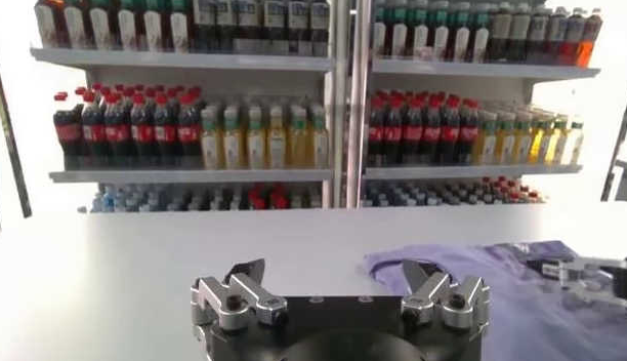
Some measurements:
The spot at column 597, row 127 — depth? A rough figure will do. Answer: 1264 millimeters.
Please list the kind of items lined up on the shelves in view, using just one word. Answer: Bottles
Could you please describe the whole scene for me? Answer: A black and silver gripper is held over a white surface, with a crumpled purple cloth lying on the right. Behind it are white shelves filled with rows of bottled drinks in several colors. Part of another mechanical device is visible at the right edge.
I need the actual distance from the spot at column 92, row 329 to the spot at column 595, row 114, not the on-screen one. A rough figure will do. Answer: 1647 millimeters.
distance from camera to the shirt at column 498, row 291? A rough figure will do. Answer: 383 millimeters.
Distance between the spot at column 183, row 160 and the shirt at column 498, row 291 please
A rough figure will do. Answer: 981 millimeters.
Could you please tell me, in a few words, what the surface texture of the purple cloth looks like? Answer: Soft, wrinkled and folded
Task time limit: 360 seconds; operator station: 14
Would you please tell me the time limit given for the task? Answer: The time limit for the task is 360 seconds.
